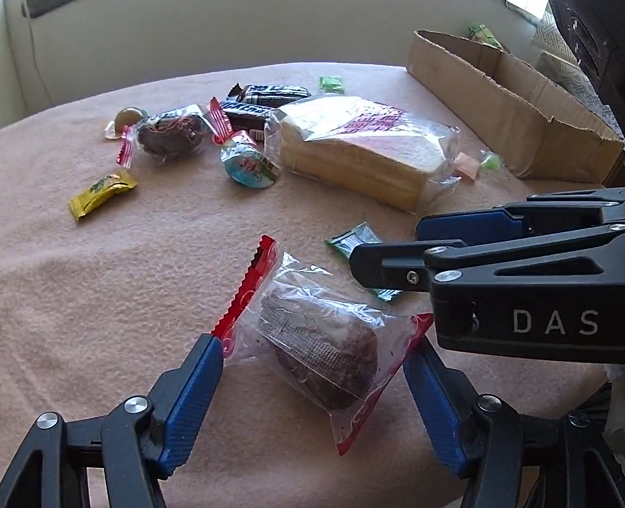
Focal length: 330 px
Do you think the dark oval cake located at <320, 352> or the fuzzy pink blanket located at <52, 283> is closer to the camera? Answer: The dark oval cake is nearer the lens.
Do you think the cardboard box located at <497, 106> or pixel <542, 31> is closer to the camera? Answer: The cardboard box located at <497, 106> is nearer the lens.
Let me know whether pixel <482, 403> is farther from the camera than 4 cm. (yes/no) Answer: yes
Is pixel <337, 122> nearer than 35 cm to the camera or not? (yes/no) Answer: yes
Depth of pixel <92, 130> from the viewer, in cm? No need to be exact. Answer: About 24 cm.
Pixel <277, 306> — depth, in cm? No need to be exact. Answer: Close to 12 cm.
